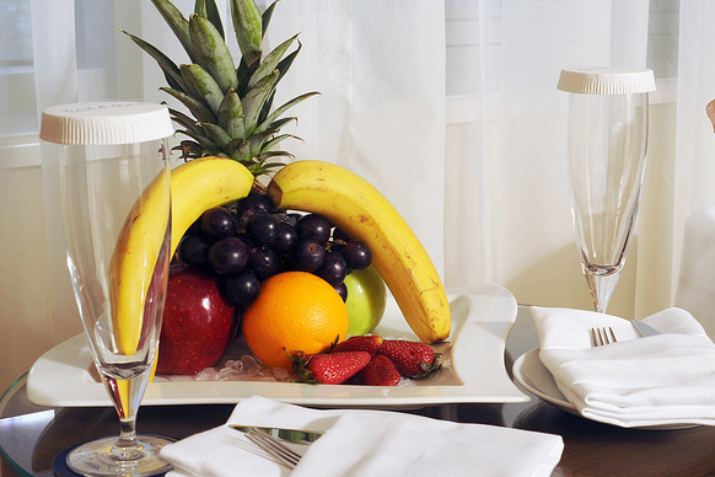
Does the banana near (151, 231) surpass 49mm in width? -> No.
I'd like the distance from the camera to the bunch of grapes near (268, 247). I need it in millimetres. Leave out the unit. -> 1116
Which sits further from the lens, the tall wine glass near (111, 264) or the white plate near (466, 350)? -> white plate
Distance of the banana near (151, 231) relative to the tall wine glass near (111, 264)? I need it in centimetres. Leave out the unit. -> 3.4
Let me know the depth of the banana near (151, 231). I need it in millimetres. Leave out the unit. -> 904
